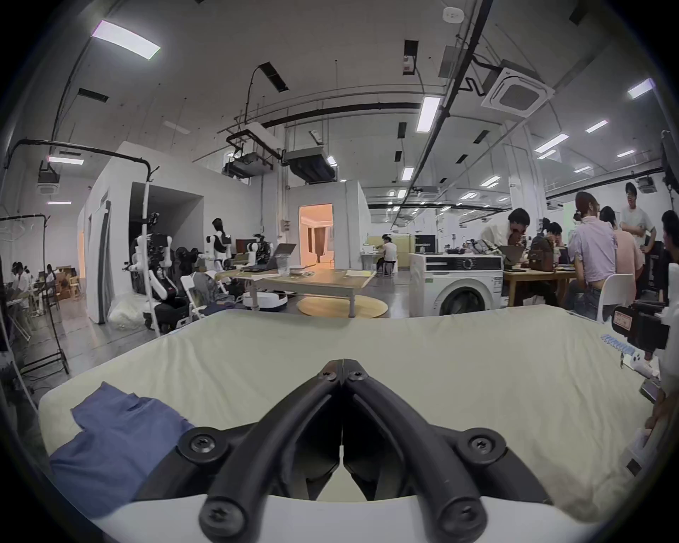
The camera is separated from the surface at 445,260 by 1.15 metres.
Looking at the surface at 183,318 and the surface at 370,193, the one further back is the surface at 370,193.
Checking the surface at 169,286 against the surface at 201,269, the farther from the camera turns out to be the surface at 201,269.
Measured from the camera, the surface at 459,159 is 6.84 metres away.
